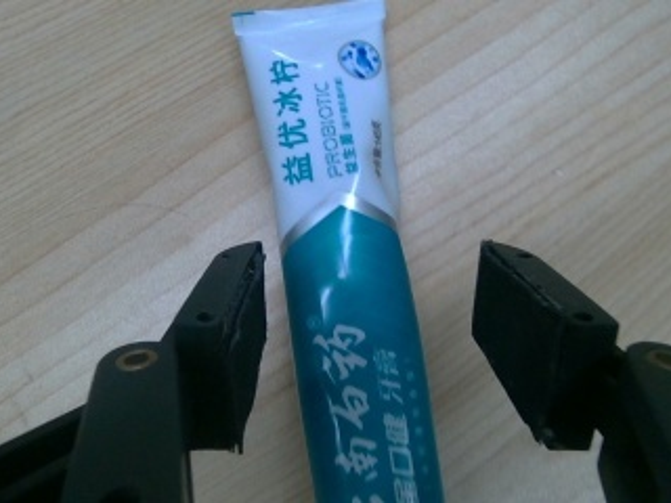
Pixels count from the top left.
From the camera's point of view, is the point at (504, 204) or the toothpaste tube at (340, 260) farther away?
point at (504, 204)
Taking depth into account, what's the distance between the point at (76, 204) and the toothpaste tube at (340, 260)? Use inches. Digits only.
3.4
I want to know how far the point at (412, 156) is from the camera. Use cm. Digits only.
13.9
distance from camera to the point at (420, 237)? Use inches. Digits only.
5.4
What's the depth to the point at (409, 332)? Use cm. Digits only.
11.6
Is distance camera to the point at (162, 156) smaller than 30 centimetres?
yes
